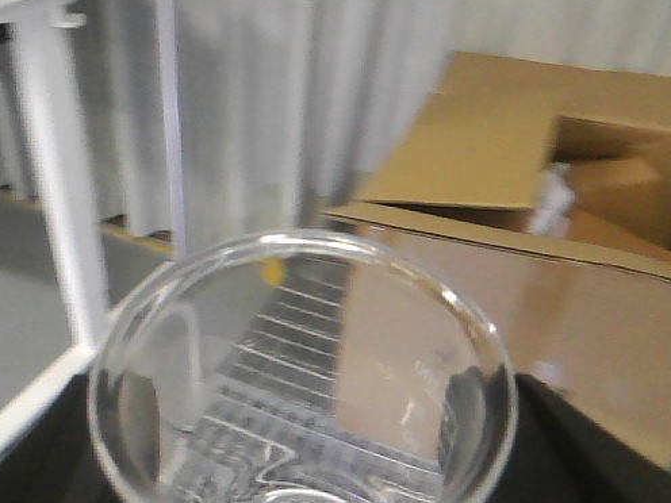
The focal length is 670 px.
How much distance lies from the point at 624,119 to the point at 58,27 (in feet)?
3.144

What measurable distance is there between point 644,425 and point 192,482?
926mm

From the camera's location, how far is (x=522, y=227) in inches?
32.68

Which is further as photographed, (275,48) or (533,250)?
(275,48)

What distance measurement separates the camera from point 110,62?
157.1cm

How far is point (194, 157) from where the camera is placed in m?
1.607

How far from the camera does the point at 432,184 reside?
90.0cm

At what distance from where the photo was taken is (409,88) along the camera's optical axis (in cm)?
145.6

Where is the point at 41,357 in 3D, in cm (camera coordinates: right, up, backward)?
(-65.8, -23.8, -147.8)

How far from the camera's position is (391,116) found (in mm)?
1506

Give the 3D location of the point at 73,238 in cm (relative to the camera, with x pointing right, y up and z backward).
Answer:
(-51.3, 2.5, -129.2)

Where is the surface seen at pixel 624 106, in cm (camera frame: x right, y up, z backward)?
(50.6, 25.6, -121.3)

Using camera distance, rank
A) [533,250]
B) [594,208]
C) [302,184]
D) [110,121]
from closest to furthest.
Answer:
[533,250]
[594,208]
[302,184]
[110,121]

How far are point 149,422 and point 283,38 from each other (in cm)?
136.9

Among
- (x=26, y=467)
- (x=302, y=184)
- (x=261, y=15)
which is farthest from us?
(x=302, y=184)

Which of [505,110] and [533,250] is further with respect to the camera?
[505,110]

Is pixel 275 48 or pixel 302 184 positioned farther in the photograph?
pixel 302 184

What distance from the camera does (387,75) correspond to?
57.08 inches

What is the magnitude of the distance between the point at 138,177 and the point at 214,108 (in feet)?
1.040

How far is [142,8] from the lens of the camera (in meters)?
1.452

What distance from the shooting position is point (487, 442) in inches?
3.85

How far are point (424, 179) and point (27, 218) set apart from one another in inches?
55.76

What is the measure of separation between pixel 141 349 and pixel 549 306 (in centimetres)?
80.8
